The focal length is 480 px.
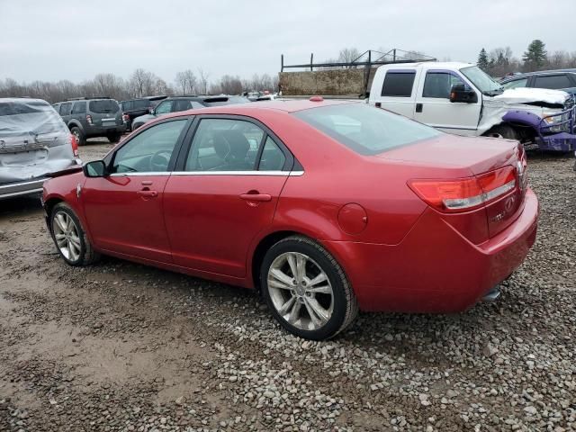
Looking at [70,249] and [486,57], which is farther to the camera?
[486,57]

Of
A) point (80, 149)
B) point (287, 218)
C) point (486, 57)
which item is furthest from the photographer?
point (486, 57)

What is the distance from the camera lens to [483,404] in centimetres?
247

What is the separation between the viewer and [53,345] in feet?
11.1

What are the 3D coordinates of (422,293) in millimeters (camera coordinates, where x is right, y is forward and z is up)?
(758, 2678, -438)

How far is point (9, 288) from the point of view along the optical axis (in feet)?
14.8

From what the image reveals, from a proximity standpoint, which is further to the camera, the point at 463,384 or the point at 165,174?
the point at 165,174

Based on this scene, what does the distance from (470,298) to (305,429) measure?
113 centimetres

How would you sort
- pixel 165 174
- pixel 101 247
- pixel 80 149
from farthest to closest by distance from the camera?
pixel 80 149 → pixel 101 247 → pixel 165 174

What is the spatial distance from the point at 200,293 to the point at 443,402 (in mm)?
2214

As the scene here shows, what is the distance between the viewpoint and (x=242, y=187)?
324 centimetres

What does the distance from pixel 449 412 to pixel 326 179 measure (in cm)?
144

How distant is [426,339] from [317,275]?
828 mm

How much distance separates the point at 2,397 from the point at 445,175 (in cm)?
288

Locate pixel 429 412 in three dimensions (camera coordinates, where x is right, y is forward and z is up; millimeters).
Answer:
(731, 2451, -1014)

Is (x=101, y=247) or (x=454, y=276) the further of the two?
(x=101, y=247)

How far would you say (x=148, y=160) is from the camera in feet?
13.3

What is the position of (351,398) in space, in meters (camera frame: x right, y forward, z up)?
(0.35, 2.61, -1.00)

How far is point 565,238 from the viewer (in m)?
4.72

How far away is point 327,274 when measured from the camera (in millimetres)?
2924

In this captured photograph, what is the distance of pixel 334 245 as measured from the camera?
2.80 metres

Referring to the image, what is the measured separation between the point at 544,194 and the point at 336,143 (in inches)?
189

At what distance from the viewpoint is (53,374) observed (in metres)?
3.03
